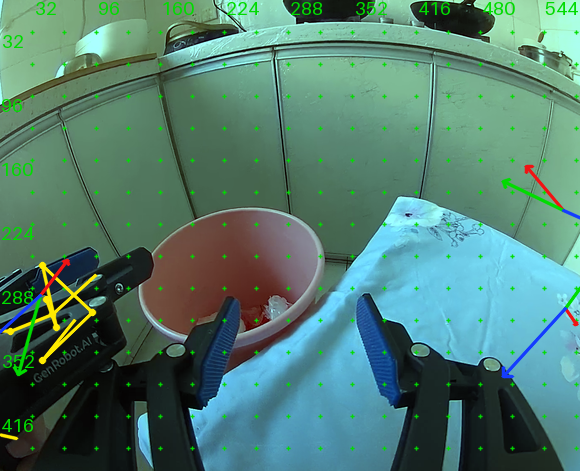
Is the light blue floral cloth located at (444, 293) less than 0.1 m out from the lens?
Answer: no
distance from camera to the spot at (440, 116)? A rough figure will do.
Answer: around 0.52 m
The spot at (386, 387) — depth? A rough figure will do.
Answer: around 0.07 m
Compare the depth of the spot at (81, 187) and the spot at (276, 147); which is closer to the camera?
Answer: the spot at (81, 187)
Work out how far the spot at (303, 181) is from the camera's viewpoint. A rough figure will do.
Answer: around 0.75 m
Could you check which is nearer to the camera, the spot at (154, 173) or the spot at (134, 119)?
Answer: the spot at (134, 119)
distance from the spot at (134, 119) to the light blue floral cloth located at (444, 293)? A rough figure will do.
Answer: around 0.80 m
